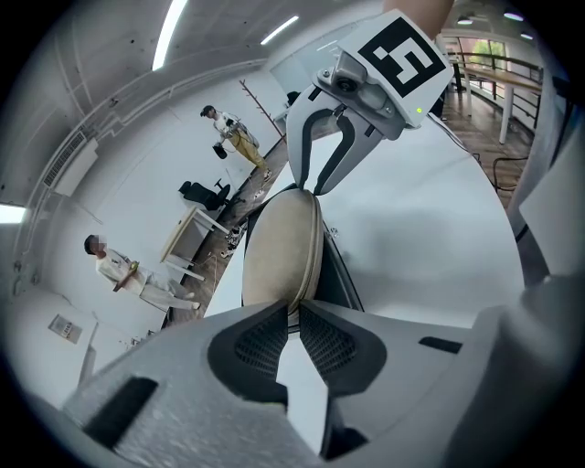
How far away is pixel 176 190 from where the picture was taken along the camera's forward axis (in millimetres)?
2301

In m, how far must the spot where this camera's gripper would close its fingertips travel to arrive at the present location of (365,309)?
0.09

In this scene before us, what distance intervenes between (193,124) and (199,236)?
8.535 ft

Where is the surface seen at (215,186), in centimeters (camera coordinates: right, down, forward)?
(-183.1, -107.9, 290.2)

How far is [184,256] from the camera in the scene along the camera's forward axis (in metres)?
2.49

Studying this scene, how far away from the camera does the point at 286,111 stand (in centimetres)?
375.3

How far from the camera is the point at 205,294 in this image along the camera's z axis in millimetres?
1751

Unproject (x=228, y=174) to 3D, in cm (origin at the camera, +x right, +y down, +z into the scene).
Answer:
(-160.8, -147.0, 311.9)

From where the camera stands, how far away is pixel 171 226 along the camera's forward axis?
7.514 feet

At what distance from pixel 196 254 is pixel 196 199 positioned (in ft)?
3.97

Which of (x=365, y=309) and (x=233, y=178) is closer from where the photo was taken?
(x=365, y=309)

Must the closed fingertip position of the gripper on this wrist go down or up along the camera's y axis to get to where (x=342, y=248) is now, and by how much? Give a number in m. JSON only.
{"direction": "up", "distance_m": 0.030}

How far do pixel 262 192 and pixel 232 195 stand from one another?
1238mm

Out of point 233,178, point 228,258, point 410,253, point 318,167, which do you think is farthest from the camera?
point 233,178

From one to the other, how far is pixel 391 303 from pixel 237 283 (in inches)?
12.34

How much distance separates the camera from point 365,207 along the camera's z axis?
0.22 metres

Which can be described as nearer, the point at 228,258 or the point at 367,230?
the point at 367,230

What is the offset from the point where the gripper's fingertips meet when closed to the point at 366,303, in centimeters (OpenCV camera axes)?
(8.1, 3.1, 3.4)

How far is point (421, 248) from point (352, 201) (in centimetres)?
14.5

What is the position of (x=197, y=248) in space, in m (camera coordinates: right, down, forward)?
(-2.132, 0.345, 2.721)

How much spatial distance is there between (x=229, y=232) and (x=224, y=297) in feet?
6.45

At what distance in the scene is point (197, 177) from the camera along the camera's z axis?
8.486 ft

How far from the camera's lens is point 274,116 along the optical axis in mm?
3756

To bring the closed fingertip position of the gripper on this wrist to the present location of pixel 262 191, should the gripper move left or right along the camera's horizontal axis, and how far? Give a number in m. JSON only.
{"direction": "left", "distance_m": 0.592}

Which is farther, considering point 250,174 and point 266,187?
point 250,174

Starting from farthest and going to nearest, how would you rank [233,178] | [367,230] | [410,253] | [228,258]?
[233,178] > [228,258] > [367,230] > [410,253]

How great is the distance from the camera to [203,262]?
2333mm
